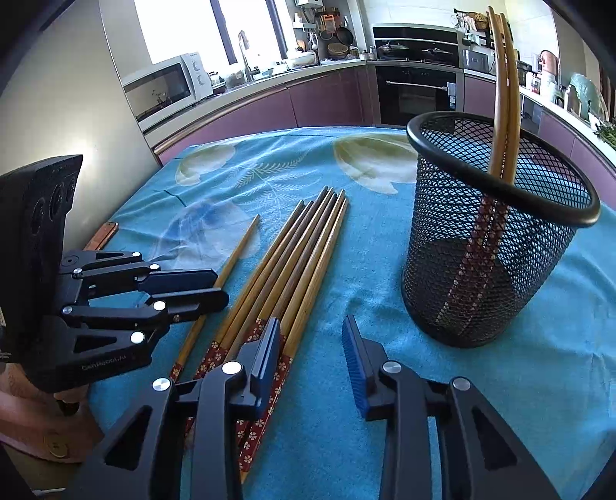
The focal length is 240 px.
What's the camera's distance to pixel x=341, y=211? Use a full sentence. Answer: Relative to the camera, pixel x=341, y=211 sits at a depth of 195mm.
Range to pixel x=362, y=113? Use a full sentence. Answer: Pixel x=362, y=113 appears at a camera distance of 1860mm.
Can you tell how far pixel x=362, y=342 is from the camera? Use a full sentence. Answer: The distance between the lens and pixel x=362, y=342 is 94mm.
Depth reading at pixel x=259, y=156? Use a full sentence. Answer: The z-distance from the camera to pixel x=259, y=156 is 299mm.
